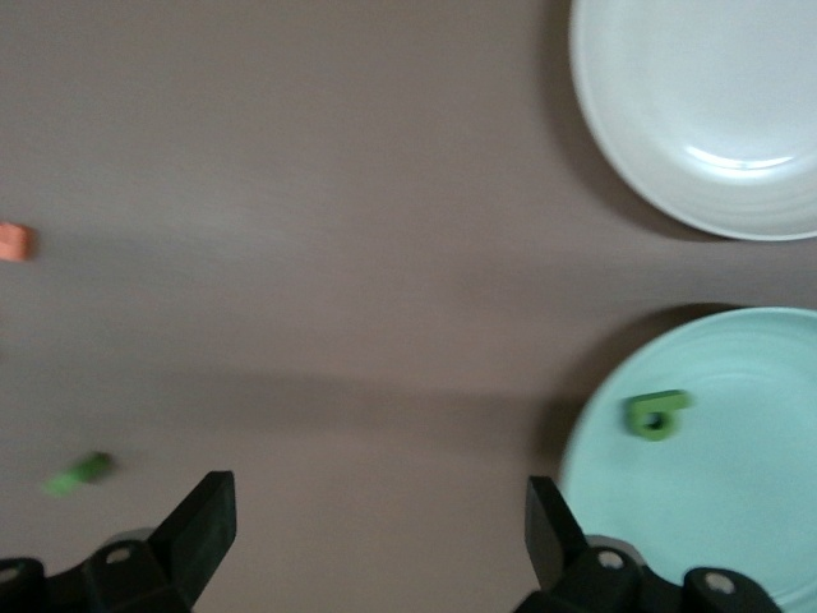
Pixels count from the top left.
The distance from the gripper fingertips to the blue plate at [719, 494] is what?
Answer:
21.5 centimeters
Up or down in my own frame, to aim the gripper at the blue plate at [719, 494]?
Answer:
down
